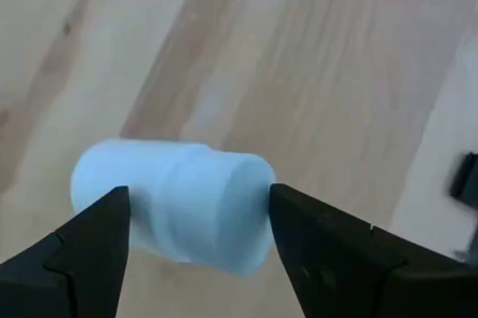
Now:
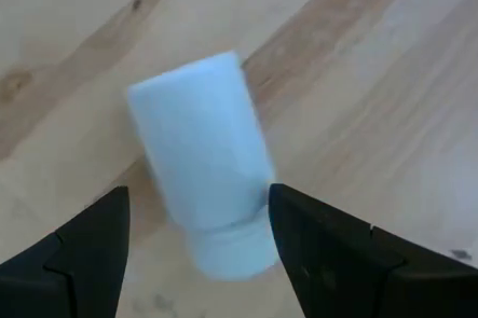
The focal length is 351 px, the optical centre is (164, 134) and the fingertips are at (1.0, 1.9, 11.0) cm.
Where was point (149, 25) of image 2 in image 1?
[81, 45]
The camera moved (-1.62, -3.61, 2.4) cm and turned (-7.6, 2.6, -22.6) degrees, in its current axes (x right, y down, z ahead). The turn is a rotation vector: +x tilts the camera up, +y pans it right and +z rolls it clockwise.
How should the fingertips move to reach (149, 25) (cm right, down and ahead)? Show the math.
Match in image 1: (81, 45)
Lens distortion: small
Without the rotation = (81, 45) rotated by (7.6, -2.6, 22.6) degrees = (112, -37)
Shift in y = -37 - 25 = -62 px
Pixels from centre = -37 - 134 = -171 px
Depth = (focal length × move down - pixels from centre × move ahead) / shift = (351 × (-3.61) - (-171) × 2.4) / (-62) = (-1267.11 - (-410.4)) / (-62) = -856.71 / (-62) = 13.8 cm
Right of the camera = (x - centre x) × depth / focal length = (149 - 164) × 13.8 / 351 = -0.6 cm
Down from the camera = (y - centre y) × depth / focal length = (25 - 134) × 13.8 / 351 = -4.3 cm
Offset = (right, down, depth) - fingertips = (-0.6, -4.3, 13.8) - (1.0, 1.9, 11.0) = (-1.6, -6.2, 2.8) cm
Between the fingers? no
